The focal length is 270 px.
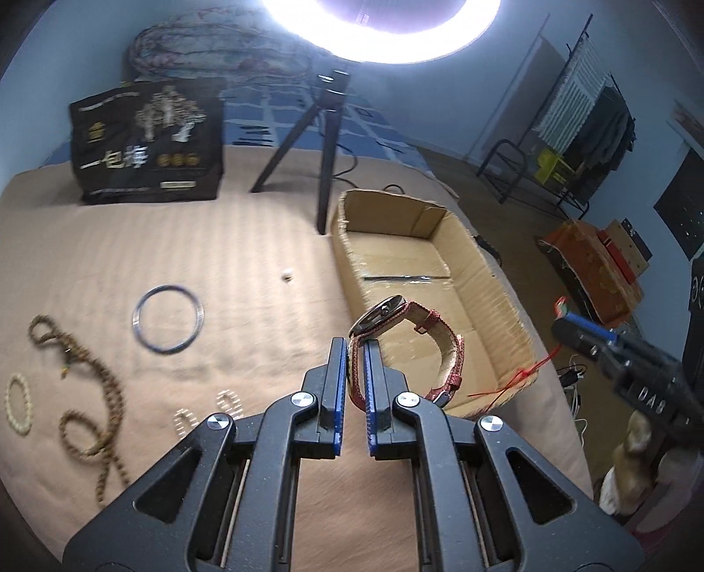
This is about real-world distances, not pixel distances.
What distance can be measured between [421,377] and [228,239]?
0.843ft

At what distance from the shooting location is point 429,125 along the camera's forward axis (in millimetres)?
1638

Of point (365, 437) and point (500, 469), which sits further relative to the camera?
point (365, 437)

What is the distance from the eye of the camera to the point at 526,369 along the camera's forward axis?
234 mm

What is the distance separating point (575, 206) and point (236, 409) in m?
3.01

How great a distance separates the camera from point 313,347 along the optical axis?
242 millimetres

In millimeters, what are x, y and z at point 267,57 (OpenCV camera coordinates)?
(-305, -791, 699)

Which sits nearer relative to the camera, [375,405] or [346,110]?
[375,405]

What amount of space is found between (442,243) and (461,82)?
5.670 feet

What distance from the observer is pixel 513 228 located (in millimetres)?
1439

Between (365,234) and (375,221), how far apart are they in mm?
22

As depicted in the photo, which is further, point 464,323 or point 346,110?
point 346,110

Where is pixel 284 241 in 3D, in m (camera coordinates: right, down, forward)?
(-0.081, -0.044, 0.315)

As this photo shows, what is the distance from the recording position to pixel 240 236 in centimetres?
29.8

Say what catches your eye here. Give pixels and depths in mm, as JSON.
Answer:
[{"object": "red-strapped watch", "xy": [409, 342], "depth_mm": 272}]

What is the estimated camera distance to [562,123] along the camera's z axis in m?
1.24

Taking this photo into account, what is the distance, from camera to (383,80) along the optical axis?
132.8 centimetres

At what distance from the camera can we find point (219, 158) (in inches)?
11.48
